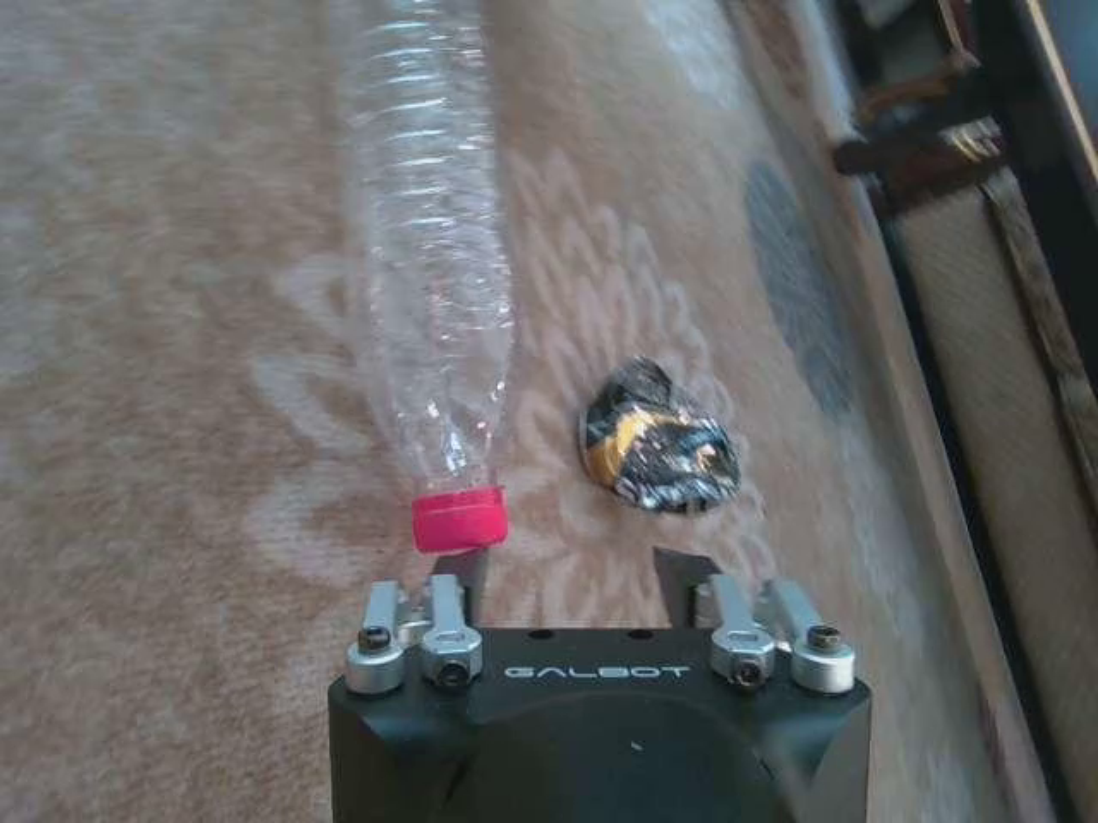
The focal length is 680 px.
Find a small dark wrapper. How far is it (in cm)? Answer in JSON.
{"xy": [649, 446], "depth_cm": 35.4}
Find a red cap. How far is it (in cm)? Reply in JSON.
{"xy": [458, 522], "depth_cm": 21.4}
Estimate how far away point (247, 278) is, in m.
0.22
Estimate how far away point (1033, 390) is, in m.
1.59
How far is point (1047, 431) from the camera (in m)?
1.57
